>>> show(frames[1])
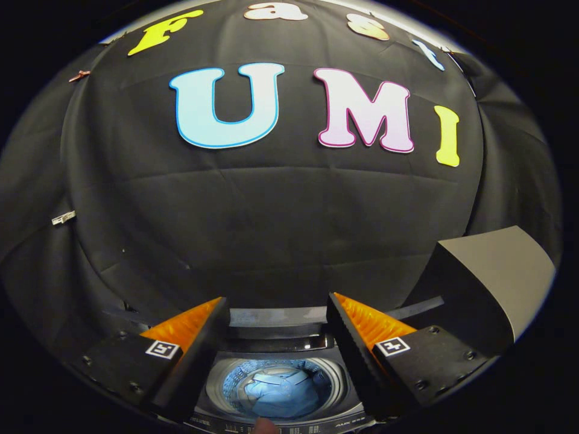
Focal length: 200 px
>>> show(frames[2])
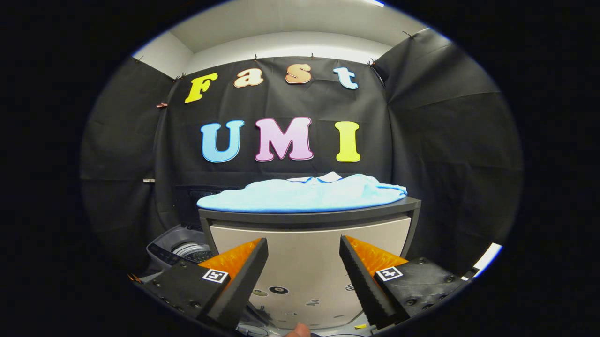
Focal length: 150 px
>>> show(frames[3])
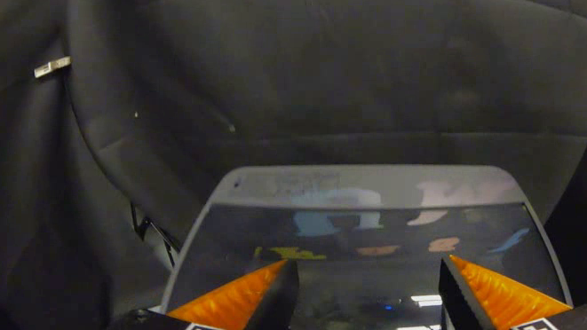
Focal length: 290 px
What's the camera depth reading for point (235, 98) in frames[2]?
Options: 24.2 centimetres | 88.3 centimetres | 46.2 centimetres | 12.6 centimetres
88.3 centimetres
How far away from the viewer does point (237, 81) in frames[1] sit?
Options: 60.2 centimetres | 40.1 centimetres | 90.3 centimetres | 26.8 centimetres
40.1 centimetres
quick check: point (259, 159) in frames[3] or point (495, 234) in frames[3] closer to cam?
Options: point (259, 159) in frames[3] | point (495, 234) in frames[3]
point (495, 234) in frames[3]
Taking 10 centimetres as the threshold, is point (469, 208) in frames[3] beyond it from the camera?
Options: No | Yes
Yes
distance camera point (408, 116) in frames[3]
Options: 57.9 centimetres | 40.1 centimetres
57.9 centimetres
